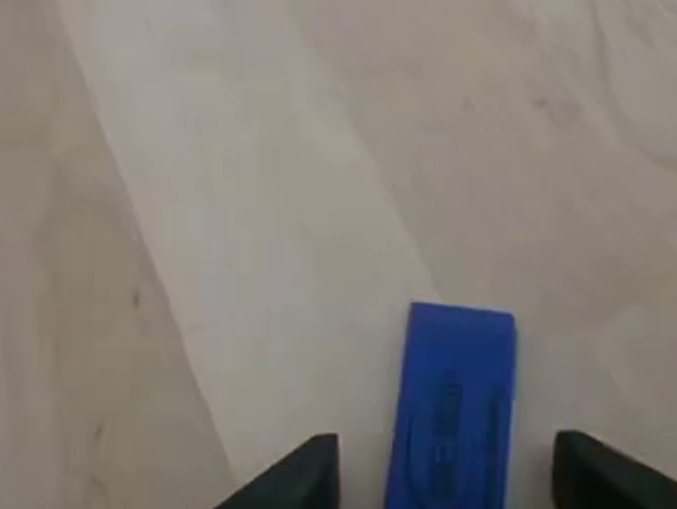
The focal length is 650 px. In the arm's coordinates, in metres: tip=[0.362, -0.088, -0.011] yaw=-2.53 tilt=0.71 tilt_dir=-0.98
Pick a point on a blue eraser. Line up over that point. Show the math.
Blue eraser: pixel (451, 445)
Going straight down, the gripper lands at: (444, 458)
Gap right in the image ~ 0.001 m
Gap up in the image ~ 0.001 m
Image right, in the arm's axes = (cos(yaw), sin(yaw)) = (cos(-2.53), sin(-2.53)) = (-0.819, -0.574)
Image up, in the arm's axes = (-sin(yaw), cos(yaw)) = (0.574, -0.819)
Move = gap right * image right + gap up * image up = 0.001 * (-0.819, -0.574) + 0.001 * (0.574, -0.819) = (0.000, -0.001) m
Target = tip + move = (0.362, -0.088) + (0.000, -0.001) = (0.362, -0.089) m
Distance to move = sqrt(0.000**2 + (-0.001)**2) = 0.001 m
Already lined up (within 0.02 m)? 0.001 < 0.02, so yes
